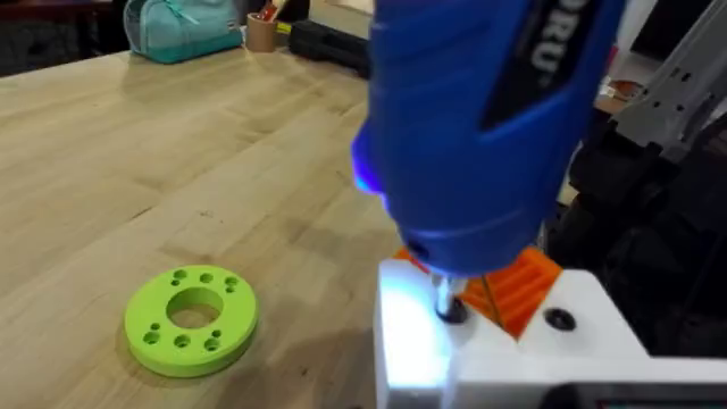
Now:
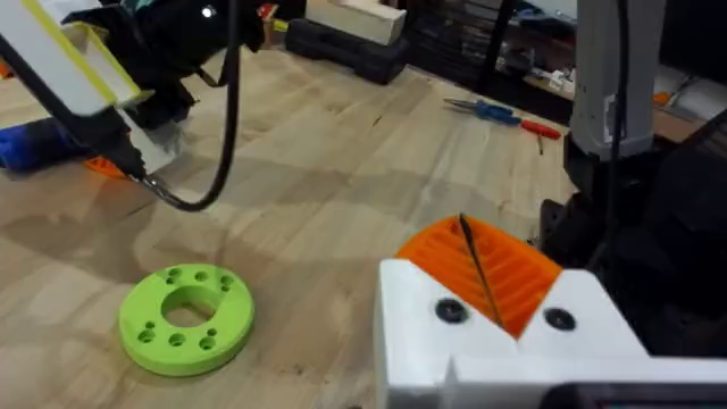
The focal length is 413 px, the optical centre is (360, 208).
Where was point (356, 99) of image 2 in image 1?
[358, 100]
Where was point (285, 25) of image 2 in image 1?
[288, 27]
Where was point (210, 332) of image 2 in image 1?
[215, 333]
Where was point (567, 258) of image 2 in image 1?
[571, 258]
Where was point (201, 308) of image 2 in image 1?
[206, 309]
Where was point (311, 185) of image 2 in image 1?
[315, 187]
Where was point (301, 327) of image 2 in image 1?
[305, 328]
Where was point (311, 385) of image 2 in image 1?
[316, 386]
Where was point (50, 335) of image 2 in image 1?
[58, 337]
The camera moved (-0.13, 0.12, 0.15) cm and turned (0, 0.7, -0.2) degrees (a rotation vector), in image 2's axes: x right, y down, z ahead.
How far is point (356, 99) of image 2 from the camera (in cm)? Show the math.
Same point in image 1: (358, 100)
Lens distortion: small
Without the rotation = (358, 100) rotated by (0, -0.7, 0.2) degrees = (353, 100)
Shift in x = 353 - 356 = -3 px, too small to triangulate
Estimated depth ~ 74.1 cm
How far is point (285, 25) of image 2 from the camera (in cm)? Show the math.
Same point in image 1: (288, 27)
Lens distortion: small
Without the rotation = (288, 27) rotated by (0, -0.7, 0.2) degrees = (283, 26)
Shift in x = 283 - 285 = -2 px, too small to triangulate
Estimated depth ~ 88.9 cm
